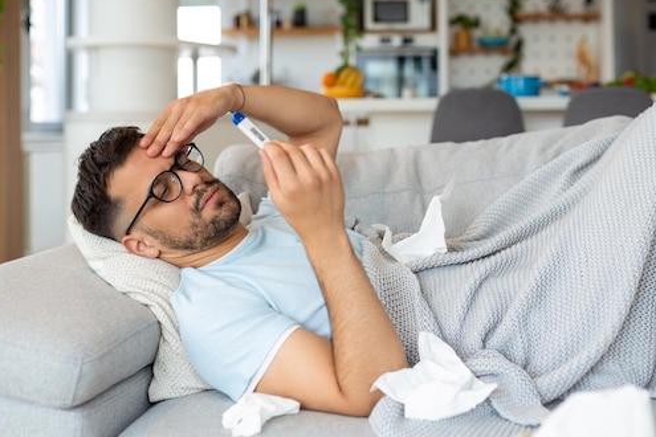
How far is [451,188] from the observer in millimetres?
2113

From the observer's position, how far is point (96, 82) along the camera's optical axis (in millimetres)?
4057

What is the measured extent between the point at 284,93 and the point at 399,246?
0.50 metres

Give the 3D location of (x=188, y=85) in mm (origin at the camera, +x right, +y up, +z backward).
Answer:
(-1266, 1212, -8981)

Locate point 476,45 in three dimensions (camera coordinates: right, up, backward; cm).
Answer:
(124, 145, -830)

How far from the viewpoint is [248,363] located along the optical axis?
1541mm

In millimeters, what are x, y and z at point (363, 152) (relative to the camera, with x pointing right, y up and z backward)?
(86, 158, -2375)

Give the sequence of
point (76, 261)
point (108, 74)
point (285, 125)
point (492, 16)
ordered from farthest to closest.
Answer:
point (492, 16) → point (108, 74) → point (285, 125) → point (76, 261)

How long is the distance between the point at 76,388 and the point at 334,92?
4.65m

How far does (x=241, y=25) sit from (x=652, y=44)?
11.1 feet

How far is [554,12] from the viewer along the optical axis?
8.16 metres

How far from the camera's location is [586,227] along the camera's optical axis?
1686 mm

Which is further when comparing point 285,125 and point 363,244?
point 285,125

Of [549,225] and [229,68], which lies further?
[229,68]

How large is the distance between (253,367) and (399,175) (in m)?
0.85

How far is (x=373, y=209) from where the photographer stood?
224cm

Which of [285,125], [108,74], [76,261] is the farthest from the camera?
[108,74]

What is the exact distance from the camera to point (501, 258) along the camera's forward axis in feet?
5.80

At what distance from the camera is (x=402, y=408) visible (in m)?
1.43

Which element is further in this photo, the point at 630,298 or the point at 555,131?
the point at 555,131

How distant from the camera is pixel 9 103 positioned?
5869mm

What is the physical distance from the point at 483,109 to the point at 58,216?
10.6 ft

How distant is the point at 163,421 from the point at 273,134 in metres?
2.56
